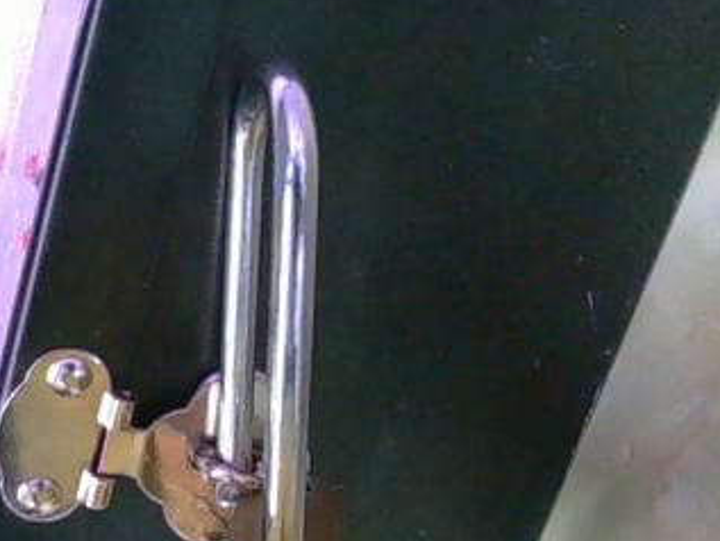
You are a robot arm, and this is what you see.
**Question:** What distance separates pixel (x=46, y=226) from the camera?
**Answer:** That's 0.100 meters.

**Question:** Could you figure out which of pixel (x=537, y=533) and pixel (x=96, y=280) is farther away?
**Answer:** Pixel (x=537, y=533) is further.

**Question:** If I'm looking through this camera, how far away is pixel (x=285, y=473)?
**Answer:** Somewhere near 0.083 meters.

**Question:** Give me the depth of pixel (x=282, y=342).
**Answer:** Its depth is about 0.083 meters.

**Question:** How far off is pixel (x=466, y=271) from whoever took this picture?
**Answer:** That's 0.119 meters.

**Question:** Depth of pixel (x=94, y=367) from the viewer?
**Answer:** 0.106 meters or so.

